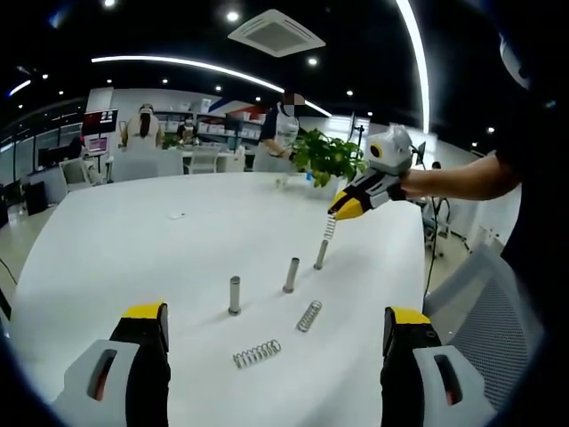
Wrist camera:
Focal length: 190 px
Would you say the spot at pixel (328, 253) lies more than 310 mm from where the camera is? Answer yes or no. yes
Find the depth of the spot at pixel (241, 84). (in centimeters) Roughly 453.6 cm.
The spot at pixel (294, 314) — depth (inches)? Estimated at 9.1 in.
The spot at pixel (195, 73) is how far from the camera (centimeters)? The depth is 367.3 cm.
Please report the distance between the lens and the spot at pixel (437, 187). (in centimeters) I'd say 26.2 cm.
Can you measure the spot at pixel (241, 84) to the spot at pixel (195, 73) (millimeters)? Somewhere around 1496 mm.
